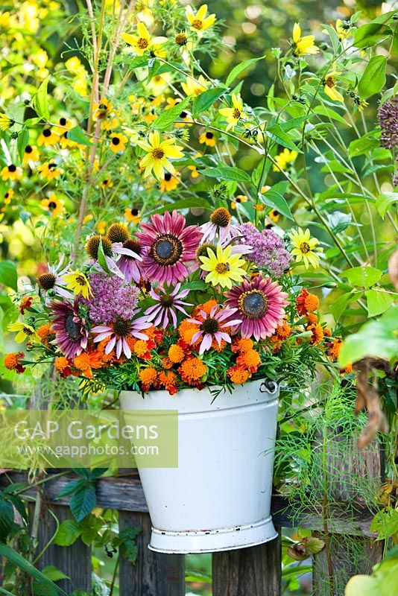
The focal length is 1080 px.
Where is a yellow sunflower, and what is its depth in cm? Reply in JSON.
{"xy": [159, 155], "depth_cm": 171.2}
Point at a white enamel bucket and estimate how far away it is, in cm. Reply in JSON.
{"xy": [212, 468], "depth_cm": 171.2}
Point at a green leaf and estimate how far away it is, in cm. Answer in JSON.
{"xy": [226, 173], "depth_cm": 178.4}
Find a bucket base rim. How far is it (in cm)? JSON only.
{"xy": [212, 539], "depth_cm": 172.0}
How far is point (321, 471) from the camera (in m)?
1.754
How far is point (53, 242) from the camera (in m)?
2.156
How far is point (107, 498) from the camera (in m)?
2.062
